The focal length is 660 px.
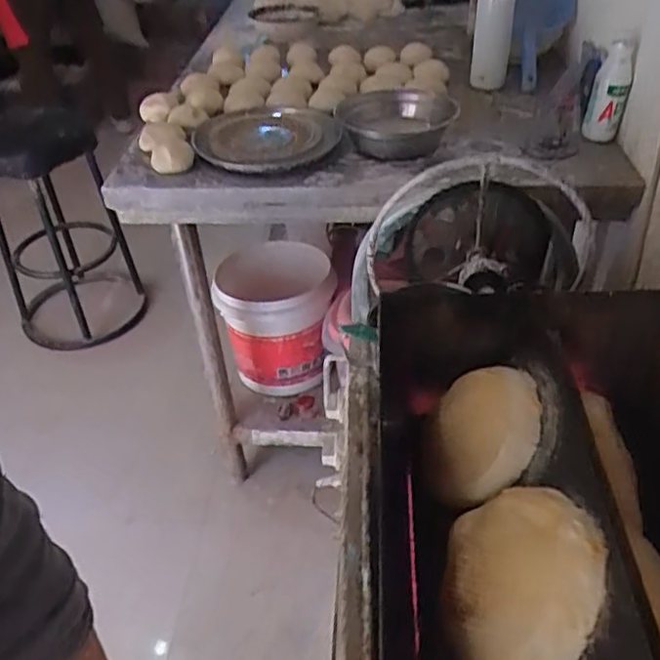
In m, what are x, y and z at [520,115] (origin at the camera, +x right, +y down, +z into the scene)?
(0.304, -0.341, 1.050)

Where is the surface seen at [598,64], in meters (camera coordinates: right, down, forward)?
(0.411, -0.405, 1.006)

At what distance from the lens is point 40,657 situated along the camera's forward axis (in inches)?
15.25

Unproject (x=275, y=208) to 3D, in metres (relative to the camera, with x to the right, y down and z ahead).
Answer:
(-0.079, -0.176, 0.955)

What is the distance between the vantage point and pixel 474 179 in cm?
84.1

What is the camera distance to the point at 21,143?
1.451 metres

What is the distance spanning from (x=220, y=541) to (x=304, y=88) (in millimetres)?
938

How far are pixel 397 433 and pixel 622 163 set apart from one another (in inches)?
21.24

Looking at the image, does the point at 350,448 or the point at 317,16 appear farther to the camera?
the point at 317,16

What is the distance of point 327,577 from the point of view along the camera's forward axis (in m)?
1.283

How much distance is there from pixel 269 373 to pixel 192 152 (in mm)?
554

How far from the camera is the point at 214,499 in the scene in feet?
4.852

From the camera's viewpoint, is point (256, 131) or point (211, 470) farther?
point (211, 470)

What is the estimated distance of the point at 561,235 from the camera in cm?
94.6

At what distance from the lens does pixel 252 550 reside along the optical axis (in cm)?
137.1

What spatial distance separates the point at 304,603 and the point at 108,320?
44.46 inches

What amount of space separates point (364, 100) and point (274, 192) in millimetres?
237

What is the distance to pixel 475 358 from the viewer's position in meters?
0.654

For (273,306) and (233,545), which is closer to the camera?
(273,306)

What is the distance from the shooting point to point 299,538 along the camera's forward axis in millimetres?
1370

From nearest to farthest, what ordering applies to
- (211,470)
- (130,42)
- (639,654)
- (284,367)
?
(639,654) < (284,367) < (211,470) < (130,42)

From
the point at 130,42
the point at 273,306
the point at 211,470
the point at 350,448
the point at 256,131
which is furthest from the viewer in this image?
the point at 130,42

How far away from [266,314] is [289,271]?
16.9cm
